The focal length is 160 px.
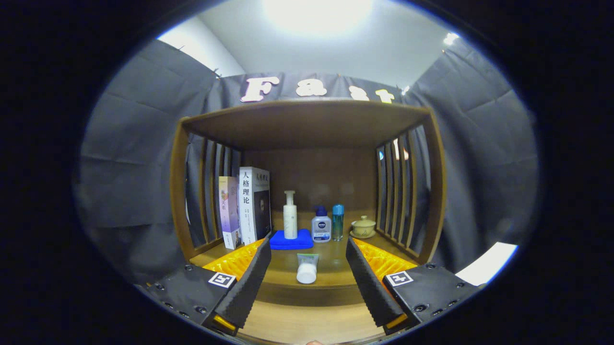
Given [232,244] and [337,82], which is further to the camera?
[337,82]

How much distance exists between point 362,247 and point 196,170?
3.167 feet

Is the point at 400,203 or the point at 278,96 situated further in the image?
the point at 278,96

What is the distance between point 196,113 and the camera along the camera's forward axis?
32.08 inches

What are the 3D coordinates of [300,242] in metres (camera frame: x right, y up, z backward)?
(-0.029, -0.209, -0.419)

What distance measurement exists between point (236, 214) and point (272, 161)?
27.7 centimetres

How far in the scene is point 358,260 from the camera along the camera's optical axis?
0.338ft

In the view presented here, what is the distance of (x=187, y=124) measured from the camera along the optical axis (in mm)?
258

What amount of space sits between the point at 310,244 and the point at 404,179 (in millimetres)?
332

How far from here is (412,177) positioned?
0.32m

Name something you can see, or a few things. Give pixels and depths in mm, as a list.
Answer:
- capped plastic tube (307,268): 254 mm
- smooth wooden countertop (331,282): 238 mm

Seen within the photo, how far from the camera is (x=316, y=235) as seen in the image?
457 mm

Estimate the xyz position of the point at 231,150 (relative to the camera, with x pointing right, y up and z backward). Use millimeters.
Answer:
(-281, 115, -501)

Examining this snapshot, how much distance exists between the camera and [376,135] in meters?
0.42

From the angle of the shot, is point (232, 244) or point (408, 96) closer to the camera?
point (232, 244)

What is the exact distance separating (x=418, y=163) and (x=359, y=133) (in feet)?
2.85

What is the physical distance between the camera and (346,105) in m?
0.25

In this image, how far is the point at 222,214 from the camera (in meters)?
0.37
